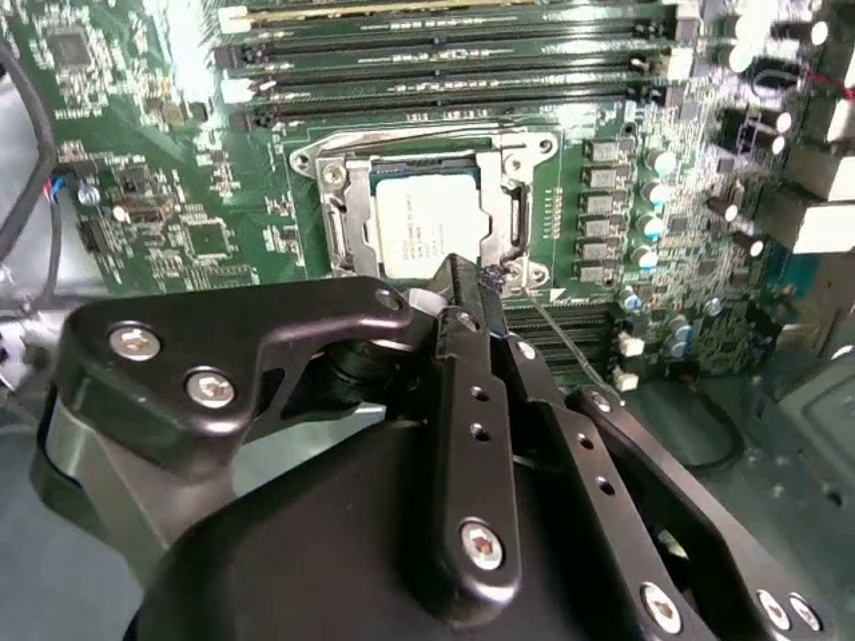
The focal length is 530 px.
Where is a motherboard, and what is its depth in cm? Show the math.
Pixel: (592, 147)
Endpoints: (75, 194), (802, 194)
Apparent size = 802 − 75 = 727 px
Physical size ≈ 28.3 cm
Depth = focal length × physical size / apparent size = 530 × 28.3 / 727 = 20.6 cm
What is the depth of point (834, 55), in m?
0.181
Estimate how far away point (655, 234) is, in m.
0.214
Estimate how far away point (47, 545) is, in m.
0.202
